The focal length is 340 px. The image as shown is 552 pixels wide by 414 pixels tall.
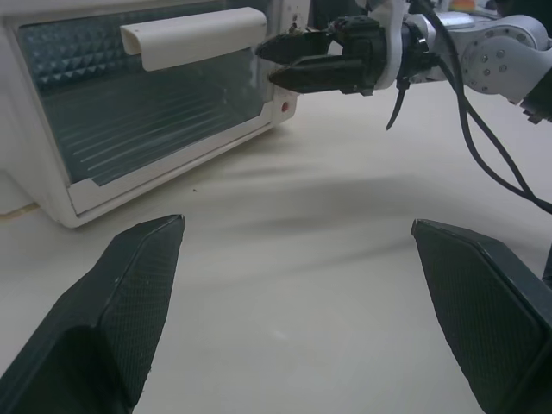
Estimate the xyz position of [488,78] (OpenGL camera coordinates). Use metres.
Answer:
(0.179, 0.110, -0.283)

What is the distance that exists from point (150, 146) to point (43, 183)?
0.09 meters

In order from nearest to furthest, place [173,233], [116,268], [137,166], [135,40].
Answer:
1. [116,268]
2. [173,233]
3. [135,40]
4. [137,166]

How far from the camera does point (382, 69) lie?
28.4 centimetres

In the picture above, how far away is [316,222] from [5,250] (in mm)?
268

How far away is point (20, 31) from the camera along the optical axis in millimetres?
198

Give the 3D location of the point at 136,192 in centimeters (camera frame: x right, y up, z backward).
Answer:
(-12.8, 1.5, -31.3)

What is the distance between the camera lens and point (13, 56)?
201mm

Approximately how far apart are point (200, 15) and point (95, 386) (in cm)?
28.3

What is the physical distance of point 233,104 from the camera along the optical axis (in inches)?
14.62

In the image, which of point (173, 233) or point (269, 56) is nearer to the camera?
point (173, 233)

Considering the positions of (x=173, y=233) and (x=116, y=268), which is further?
(x=173, y=233)

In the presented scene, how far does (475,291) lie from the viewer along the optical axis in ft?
0.23

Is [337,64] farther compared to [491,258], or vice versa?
[337,64]

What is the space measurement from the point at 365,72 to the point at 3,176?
1.225ft

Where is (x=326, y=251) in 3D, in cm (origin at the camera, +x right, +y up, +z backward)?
(4.4, -3.8, -30.1)

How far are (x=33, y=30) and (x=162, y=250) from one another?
21.6 cm

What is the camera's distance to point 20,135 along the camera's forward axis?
0.799 feet

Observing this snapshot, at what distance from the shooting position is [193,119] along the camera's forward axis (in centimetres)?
34.5

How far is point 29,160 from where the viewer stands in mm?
259

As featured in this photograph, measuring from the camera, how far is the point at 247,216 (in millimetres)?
329

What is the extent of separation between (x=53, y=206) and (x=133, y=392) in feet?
0.85

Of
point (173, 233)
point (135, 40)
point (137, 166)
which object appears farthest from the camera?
point (137, 166)
